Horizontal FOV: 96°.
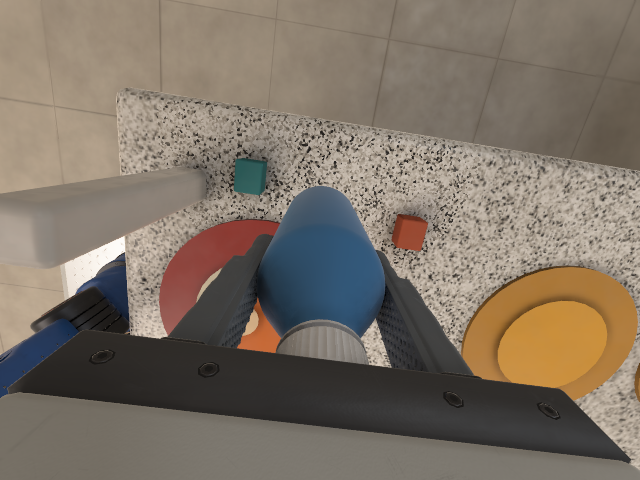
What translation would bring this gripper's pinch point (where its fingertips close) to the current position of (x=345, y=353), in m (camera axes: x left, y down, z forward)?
(-0.008, 0.020, -0.124)

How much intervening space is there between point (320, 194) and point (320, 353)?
0.532ft

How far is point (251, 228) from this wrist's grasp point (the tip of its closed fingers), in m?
0.296

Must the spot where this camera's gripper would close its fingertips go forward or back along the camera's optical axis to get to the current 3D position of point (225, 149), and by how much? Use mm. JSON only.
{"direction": "forward", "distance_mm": 240}

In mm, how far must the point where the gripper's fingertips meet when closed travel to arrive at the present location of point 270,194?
287

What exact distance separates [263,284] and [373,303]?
5.2cm

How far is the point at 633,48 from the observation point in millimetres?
1024

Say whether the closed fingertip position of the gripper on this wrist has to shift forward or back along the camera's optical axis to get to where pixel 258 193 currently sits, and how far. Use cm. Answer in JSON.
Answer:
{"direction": "forward", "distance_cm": 22.1}

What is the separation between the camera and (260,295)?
14.1cm

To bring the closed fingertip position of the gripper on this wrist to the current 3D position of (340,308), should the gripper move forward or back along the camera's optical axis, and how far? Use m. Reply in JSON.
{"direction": "back", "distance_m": 0.098}

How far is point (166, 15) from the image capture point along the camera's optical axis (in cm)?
100.0

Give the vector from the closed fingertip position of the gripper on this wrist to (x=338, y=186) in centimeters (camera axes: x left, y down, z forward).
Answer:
(-3.0, -9.9, 25.7)

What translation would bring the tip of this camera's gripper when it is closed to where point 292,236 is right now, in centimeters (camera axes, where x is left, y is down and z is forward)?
(1.3, -1.4, -7.0)

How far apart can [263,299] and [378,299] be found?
0.178 ft

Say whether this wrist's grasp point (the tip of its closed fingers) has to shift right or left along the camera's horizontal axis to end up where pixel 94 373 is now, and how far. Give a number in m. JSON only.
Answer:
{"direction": "left", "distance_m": 0.048}

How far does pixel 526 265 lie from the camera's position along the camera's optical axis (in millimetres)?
506

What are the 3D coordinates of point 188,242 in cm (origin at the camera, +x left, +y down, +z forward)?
(22.2, 0.4, 48.7)

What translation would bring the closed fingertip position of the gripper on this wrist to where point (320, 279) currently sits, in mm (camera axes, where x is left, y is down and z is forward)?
(-1, 3, -91)

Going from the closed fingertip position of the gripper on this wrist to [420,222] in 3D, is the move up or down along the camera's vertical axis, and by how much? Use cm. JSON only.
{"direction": "up", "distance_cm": 4.0}

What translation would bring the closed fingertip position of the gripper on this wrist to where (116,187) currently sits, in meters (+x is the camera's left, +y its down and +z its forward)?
(0.189, -0.062, 0.061)
